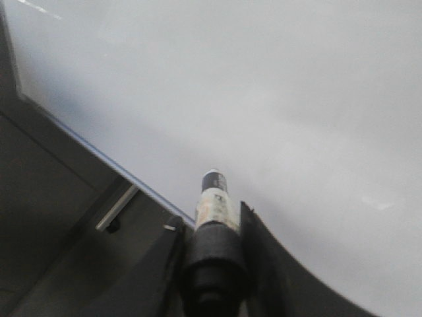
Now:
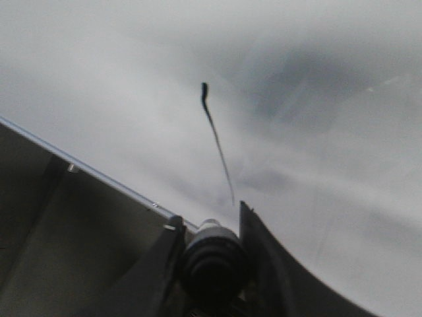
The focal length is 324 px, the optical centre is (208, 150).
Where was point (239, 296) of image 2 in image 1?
on the gripper
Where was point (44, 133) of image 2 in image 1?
[150, 177]
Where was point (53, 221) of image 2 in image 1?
[66, 272]
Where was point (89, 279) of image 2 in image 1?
out of view
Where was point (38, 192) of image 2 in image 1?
[64, 240]
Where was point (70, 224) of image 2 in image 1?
[82, 277]
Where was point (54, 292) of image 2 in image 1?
out of view
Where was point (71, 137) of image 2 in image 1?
[175, 182]
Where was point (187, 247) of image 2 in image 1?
on the gripper
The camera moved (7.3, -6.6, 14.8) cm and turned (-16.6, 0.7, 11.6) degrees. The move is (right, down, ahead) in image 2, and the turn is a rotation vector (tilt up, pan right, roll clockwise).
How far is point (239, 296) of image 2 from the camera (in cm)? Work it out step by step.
Match in image 1: it moves with the camera, so can't triangulate
Depth ≈ 6.7 cm
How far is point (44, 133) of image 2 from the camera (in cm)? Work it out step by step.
Match in image 1: (150, 177)
Lens distortion: small
Without the rotation = (150, 177) rotated by (16.6, -0.7, -11.6) degrees = (142, 95)
Parallax in x = 142 − 44 = 98 px
Pixels from centre = 142 − 208 = -66 px
Depth = (focal length × move right − pixels from centre × move ahead) / parallax = (324 × 7.3 − (-66) × 14.8) / 98 = (2365.2 − (-976.8)) / 98 = 3342 / 98 = 34.1 cm
